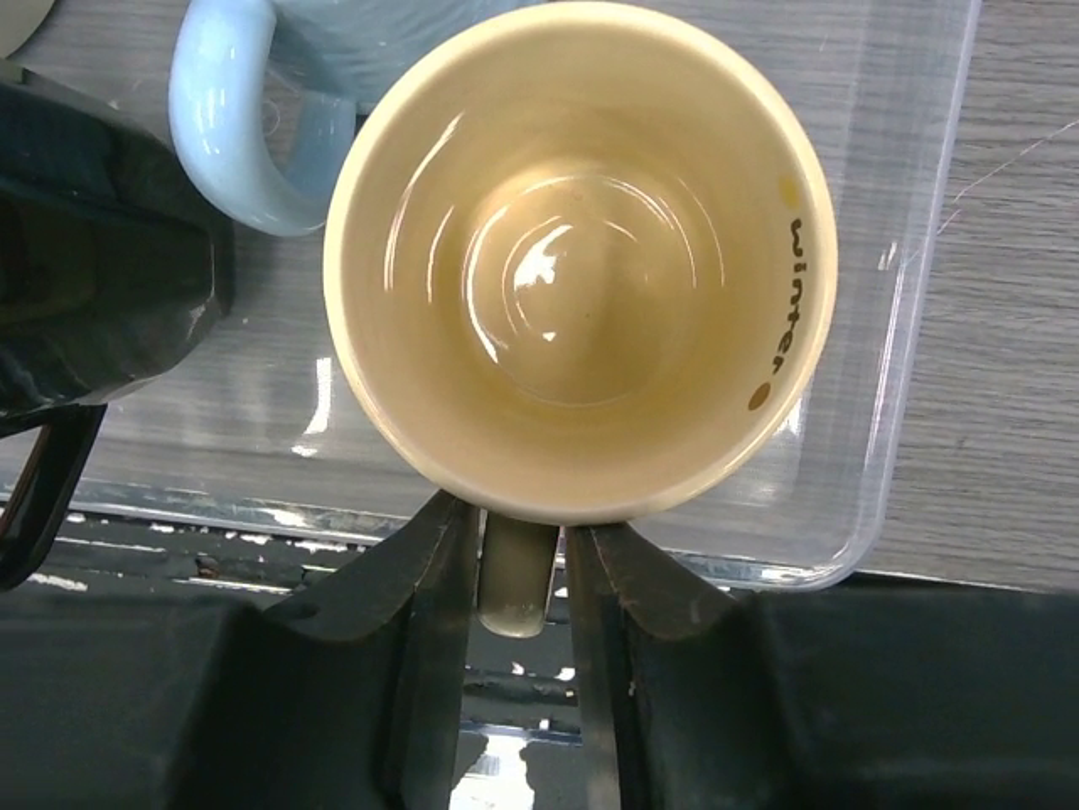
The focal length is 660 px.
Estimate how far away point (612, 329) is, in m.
0.141
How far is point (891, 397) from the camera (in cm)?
19.3
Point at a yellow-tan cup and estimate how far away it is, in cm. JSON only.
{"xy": [582, 255], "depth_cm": 14.0}
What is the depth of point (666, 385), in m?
0.134
